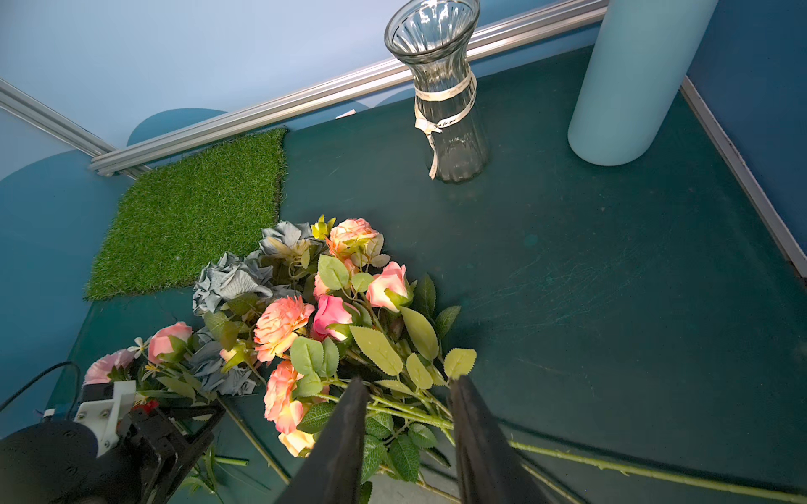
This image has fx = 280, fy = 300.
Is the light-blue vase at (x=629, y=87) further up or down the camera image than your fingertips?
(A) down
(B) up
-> (B)
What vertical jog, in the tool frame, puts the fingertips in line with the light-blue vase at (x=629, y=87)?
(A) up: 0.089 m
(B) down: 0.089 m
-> (A)
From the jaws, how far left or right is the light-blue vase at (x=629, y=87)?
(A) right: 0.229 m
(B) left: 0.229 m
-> (A)
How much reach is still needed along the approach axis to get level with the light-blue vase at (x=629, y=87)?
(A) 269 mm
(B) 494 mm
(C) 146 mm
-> (A)
